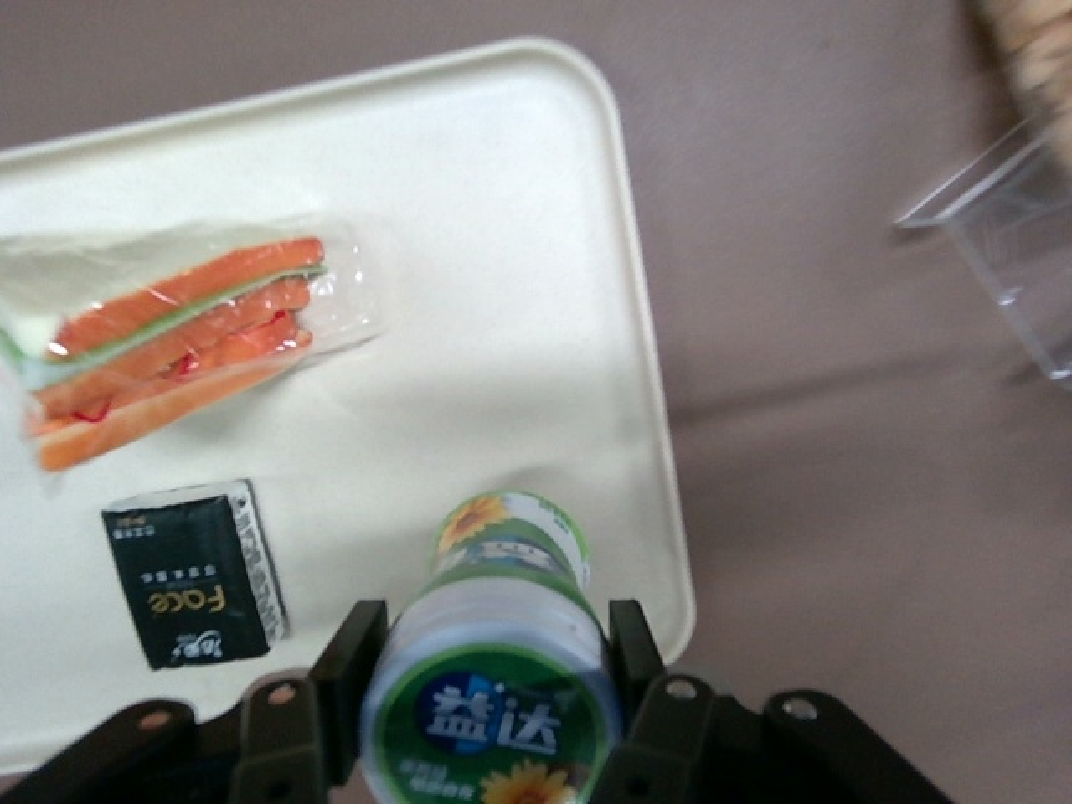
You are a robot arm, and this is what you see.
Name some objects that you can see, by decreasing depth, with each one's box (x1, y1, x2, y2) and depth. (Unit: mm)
- black tissue packet: [102, 481, 286, 668], 261 mm
- white tray: [0, 40, 693, 772], 256 mm
- clear plastic container: [898, 124, 1072, 389], 251 mm
- wrapped sandwich: [0, 228, 325, 471], 182 mm

